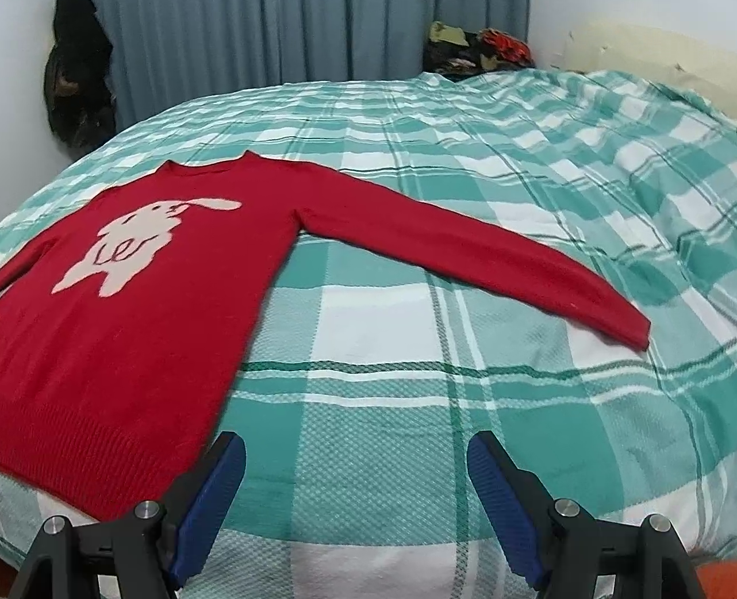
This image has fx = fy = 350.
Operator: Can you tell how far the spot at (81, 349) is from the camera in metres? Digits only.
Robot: 0.192
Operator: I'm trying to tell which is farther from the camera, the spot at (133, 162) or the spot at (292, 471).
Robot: spot at (133, 162)
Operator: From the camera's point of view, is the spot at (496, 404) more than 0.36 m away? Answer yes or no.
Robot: No.
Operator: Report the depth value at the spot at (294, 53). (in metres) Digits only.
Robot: 1.941
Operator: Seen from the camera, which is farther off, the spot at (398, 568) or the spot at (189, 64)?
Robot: spot at (189, 64)
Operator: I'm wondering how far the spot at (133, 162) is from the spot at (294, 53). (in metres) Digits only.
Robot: 1.915
